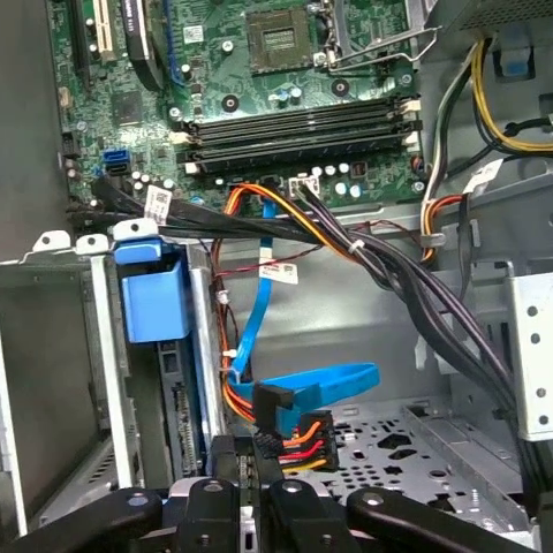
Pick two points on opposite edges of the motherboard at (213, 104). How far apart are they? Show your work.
Real size ≈ 23.9 cm
Opposite edges: (59, 104), (418, 104)
Apparent size = 418 - 59 = 359 px
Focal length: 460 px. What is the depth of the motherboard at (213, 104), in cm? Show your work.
Depth = focal length * real size / apparent size = 460 * 23.9 / 359 = 30.6 cm
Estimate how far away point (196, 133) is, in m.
0.305
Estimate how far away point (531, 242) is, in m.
0.203
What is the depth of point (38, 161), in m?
0.268
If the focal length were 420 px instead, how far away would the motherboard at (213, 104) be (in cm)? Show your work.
Depth = focal length * real size / apparent size = 420 * 23.9 / 359 = 28.0 cm
